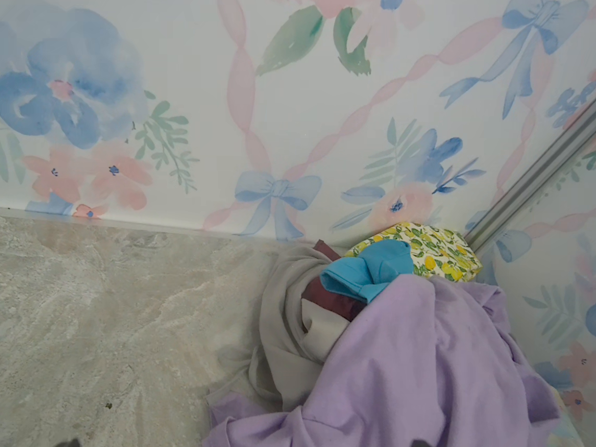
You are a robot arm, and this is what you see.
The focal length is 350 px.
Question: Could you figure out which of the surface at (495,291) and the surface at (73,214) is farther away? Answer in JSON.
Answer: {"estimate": "surface at (495,291)"}

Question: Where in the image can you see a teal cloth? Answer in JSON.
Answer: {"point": [366, 266]}

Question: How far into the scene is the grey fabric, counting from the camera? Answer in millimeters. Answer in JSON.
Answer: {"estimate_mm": 357}

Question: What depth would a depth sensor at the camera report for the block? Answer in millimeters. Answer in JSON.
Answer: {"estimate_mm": null}

